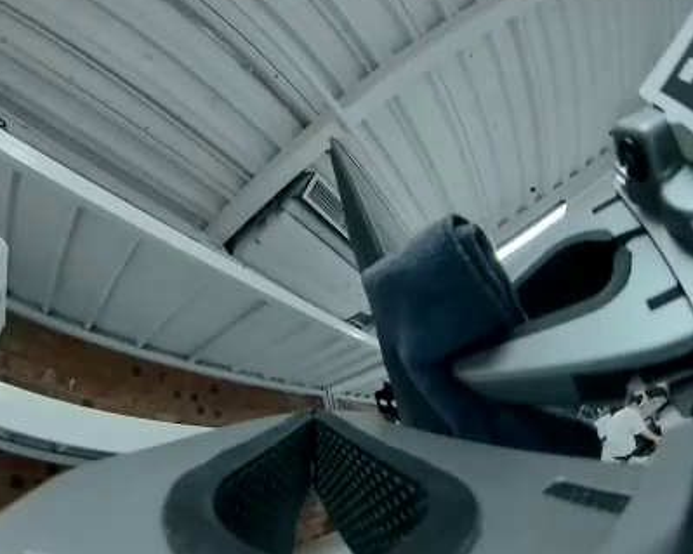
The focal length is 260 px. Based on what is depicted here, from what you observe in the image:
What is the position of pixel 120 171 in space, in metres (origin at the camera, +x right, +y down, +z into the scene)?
(-1.335, -0.659, 1.165)

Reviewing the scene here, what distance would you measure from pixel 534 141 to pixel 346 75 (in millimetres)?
1664

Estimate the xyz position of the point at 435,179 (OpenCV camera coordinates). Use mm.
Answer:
(685, -736, 1920)

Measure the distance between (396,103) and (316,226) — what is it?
901 mm

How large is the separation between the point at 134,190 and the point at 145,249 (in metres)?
1.238

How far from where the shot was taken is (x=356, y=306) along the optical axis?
2319 mm

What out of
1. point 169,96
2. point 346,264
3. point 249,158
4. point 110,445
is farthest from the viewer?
point 346,264

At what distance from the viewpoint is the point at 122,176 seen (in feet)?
3.900

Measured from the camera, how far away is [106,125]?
95.8 cm

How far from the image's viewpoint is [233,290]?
2.316 ft

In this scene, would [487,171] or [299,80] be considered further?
[487,171]

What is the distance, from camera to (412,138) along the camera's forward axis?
161.8 centimetres

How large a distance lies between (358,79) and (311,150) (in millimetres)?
500

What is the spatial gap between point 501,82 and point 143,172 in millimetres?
2369

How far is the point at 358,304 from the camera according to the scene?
7.550 ft

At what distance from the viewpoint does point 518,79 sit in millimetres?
1417

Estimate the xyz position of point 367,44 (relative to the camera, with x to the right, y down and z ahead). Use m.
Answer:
(0.150, -1.222, 1.125)

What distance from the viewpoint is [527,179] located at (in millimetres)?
2155

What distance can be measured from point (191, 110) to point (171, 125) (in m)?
0.150

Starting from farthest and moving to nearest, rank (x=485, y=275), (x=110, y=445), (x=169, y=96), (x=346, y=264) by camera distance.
(x=346, y=264)
(x=169, y=96)
(x=110, y=445)
(x=485, y=275)

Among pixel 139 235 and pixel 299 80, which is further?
pixel 299 80

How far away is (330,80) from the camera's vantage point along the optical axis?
1229 mm

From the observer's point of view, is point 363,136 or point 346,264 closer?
point 363,136
